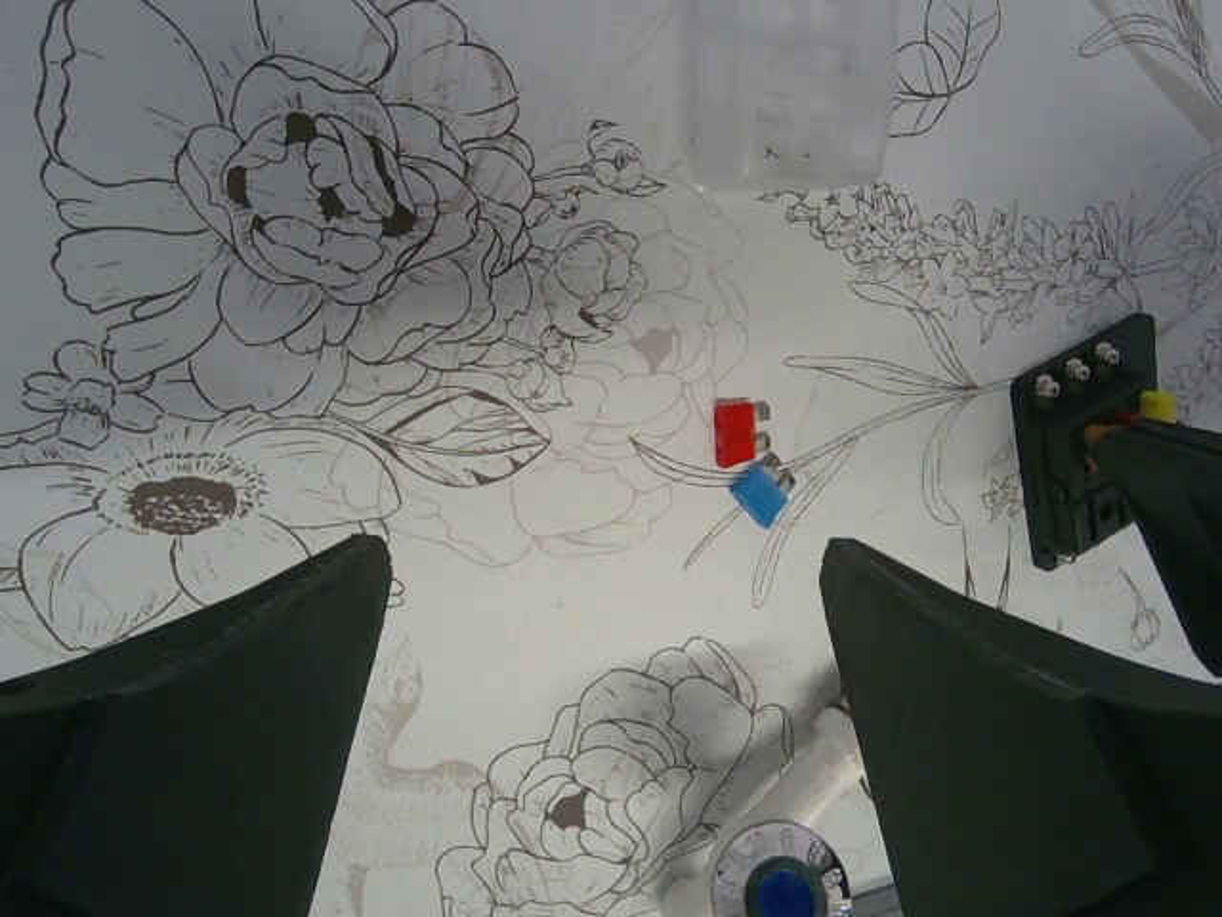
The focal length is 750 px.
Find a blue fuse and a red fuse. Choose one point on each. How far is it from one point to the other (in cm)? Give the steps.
Blue fuse: at (760, 488), depth ≈ 24.0 cm
Red fuse: at (736, 419), depth ≈ 23.0 cm
Offset in the image plane ≈ 2.3 cm
Depth offset = 24.0 − 23.0 = 1.0 cm
Total distance = √(offset in the image plane² + depth offset²) = √(2.3² + 1.0²) = 2.5 cm
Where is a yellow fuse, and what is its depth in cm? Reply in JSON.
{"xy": [1156, 402], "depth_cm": 26.6}
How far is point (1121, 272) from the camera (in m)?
0.280
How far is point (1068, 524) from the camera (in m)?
0.281
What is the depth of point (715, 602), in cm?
24.8
